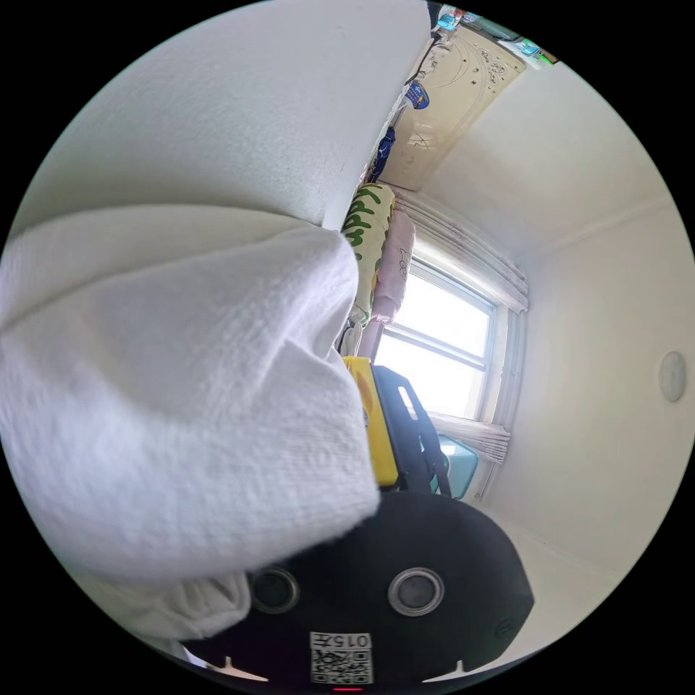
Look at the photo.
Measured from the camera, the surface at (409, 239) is 66.7 in away.
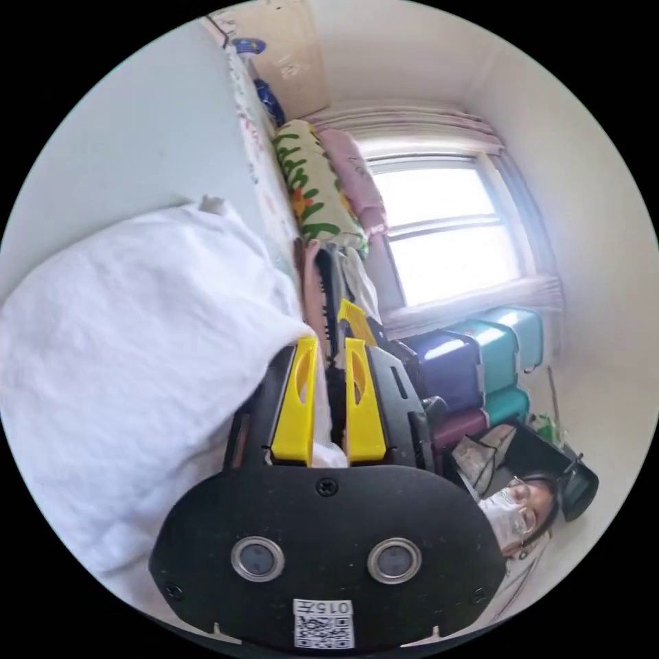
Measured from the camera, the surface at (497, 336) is 51.5 in away.
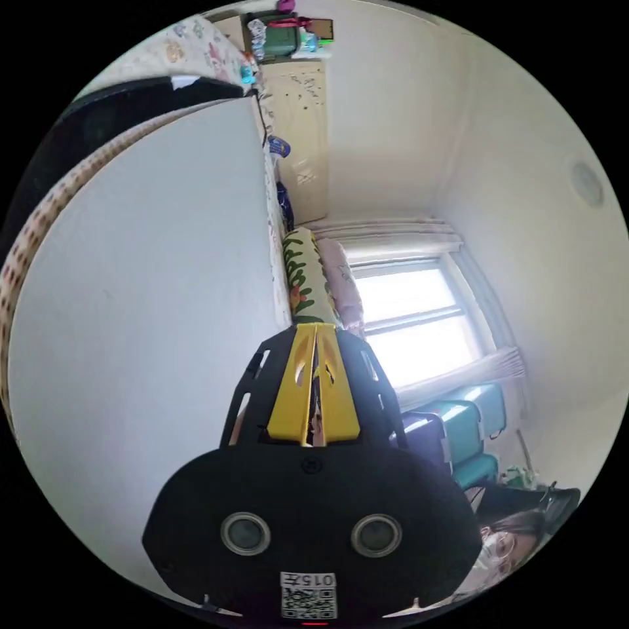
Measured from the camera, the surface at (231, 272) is 13.3 in away.
